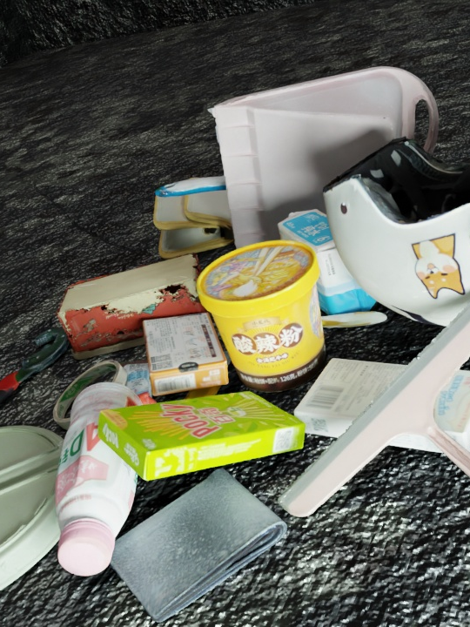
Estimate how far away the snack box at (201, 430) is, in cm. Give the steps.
Opposite edges: (108, 447), (302, 422)
Actual size ≈ 16.5 cm
Apparent size = √((302 - 108)² + (447 - 422)²) = 196 px
Focal length ≈ 800 px
Distance = focal length × actual size / apparent size = 800 × 16.5 / 196 = 67.3 cm
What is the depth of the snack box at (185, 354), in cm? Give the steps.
Opposite edges: (148, 369), (227, 359)
Actual size ≈ 8.2 cm
Apparent size = √((227 - 148)² + (369 - 359)²) = 80 px
Distance = focal length × actual size / apparent size = 800 × 8.2 / 80 = 82.0 cm
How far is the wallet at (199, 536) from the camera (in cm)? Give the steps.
Opposite edges: (129, 589), (258, 498)
Actual size ≈ 12.2 cm
Apparent size = √((258 - 129)² + (589 - 498)²) = 158 px
Distance = focal length × actual size / apparent size = 800 × 12.2 / 158 = 61.8 cm
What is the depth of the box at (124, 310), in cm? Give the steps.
Opposite edges: (61, 326), (196, 291)
Actual size ≈ 16.4 cm
Apparent size = √((196 - 61)² + (326 - 291)²) = 139 px
Distance = focal length × actual size / apparent size = 800 × 16.4 / 139 = 94.4 cm
